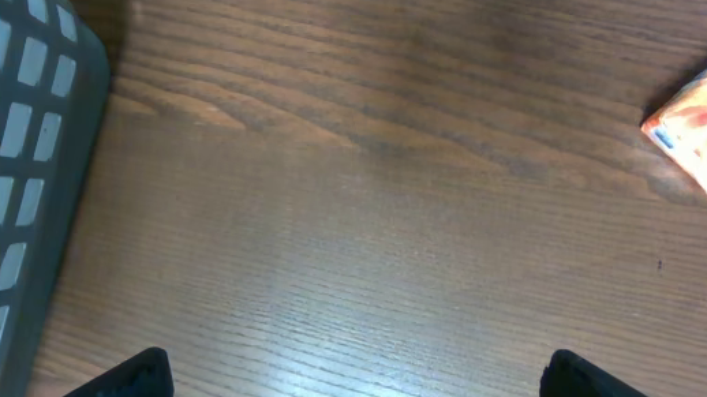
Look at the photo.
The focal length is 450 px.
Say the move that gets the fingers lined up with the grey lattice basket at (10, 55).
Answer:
0.155m left, 0.051m up.
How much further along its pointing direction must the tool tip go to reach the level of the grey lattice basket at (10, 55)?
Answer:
0.139m.
